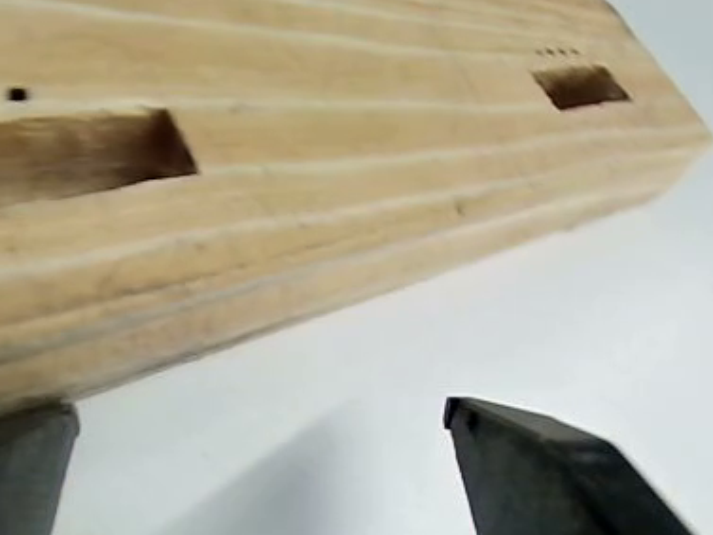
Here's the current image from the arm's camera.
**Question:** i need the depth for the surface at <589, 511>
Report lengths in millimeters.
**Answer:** 64 mm

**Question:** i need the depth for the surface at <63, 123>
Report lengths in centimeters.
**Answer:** 8.7 cm

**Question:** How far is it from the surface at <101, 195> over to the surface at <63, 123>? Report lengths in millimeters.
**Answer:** 15 mm

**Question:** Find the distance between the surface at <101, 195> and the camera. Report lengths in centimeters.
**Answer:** 8.2 cm

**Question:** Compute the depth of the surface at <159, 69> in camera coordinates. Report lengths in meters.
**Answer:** 0.102 m

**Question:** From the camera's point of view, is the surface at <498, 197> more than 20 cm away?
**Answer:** no

